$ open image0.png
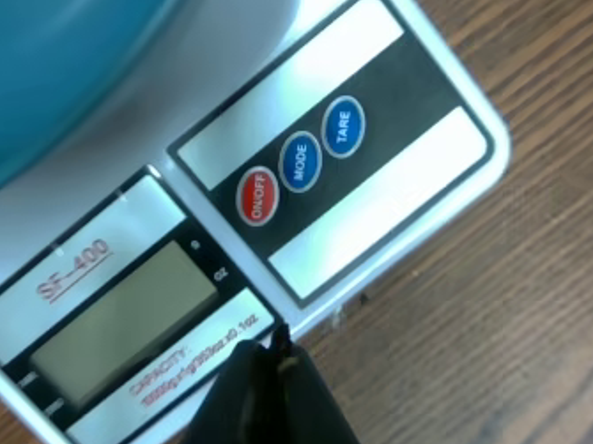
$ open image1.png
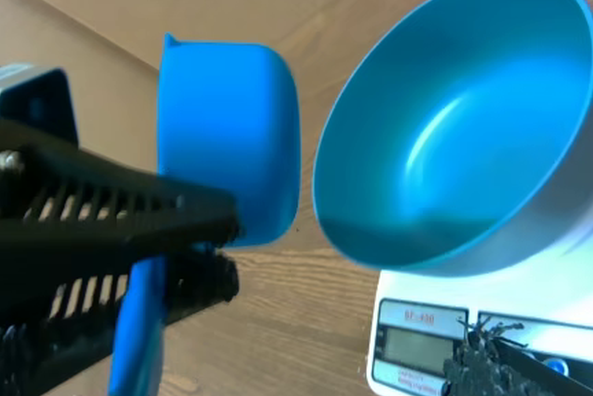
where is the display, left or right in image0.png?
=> left
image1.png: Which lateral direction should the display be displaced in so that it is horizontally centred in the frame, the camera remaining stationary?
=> left
